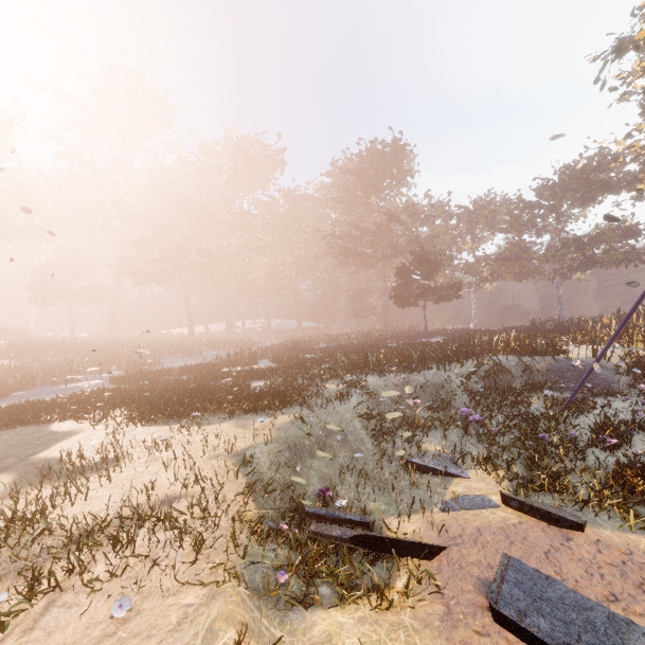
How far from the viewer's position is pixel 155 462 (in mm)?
7338

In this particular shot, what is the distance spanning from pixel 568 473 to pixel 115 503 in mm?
8690

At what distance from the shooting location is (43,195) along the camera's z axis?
3938 cm

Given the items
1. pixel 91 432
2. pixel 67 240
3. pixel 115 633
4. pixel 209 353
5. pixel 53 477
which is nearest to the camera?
pixel 115 633

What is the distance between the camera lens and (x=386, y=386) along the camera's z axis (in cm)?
1373

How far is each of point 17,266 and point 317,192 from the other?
5832 centimetres

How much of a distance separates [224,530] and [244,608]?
1.20m

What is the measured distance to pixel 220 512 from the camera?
17.6 ft

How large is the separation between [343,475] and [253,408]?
3535 millimetres

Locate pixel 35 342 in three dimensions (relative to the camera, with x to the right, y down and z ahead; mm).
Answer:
(-29594, 2071, 34620)

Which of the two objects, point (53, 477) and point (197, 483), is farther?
point (53, 477)

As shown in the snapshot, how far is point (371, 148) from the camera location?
4518 centimetres

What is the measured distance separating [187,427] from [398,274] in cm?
2766

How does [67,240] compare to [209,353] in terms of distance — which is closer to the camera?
[209,353]

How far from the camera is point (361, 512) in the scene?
20.2 ft

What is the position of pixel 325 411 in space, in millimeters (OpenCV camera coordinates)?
(87, 2495, 9521)

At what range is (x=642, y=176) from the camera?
1515cm

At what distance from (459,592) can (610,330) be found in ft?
80.3

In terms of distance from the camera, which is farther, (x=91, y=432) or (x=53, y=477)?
(x=91, y=432)

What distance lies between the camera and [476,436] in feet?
29.5

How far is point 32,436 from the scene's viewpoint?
10123 mm

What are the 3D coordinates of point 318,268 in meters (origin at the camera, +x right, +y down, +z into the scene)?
(-0.94, -11.75, 73.63)

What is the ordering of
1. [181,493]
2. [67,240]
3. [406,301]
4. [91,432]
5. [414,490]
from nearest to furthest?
[181,493] < [414,490] < [91,432] < [406,301] < [67,240]
